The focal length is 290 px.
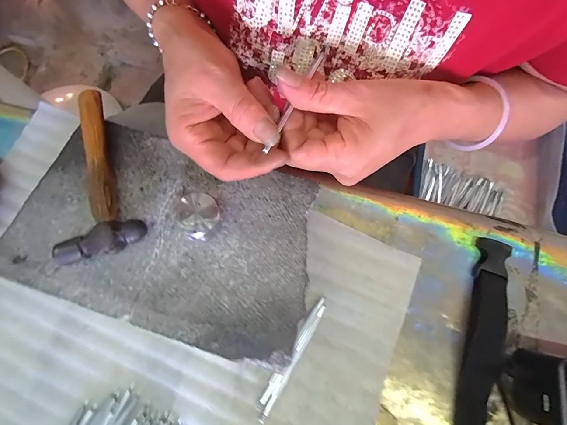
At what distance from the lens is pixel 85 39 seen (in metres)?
1.02

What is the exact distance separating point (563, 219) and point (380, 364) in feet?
1.68

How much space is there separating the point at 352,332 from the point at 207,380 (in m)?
0.13

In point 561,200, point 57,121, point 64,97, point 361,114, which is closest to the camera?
point 361,114

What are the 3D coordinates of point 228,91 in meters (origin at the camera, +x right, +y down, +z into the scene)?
(-0.034, -0.075, 0.177)

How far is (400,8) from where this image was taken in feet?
0.61

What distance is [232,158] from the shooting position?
19.6 centimetres

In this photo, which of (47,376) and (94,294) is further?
(47,376)

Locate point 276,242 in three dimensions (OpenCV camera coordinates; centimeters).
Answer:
(-0.6, 2.3, 23.7)

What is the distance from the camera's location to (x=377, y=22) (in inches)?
7.82

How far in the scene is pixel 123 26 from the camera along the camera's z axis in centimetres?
101.4

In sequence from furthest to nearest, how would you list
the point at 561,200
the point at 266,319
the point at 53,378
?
the point at 561,200 > the point at 53,378 > the point at 266,319

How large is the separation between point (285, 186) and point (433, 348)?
196 mm

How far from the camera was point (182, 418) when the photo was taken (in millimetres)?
246

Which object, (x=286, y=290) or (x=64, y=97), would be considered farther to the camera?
(x=64, y=97)

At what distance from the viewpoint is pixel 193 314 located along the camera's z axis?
219mm

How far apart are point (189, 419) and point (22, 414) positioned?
13.8 cm

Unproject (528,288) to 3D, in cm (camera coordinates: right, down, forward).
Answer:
(23.2, 7.2, 28.7)

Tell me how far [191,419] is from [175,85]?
260 millimetres

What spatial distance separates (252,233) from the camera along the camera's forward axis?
0.24 metres

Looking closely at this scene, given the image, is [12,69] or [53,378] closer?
[53,378]

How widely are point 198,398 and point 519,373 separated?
0.27 m

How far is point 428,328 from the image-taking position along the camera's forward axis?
27.7 centimetres
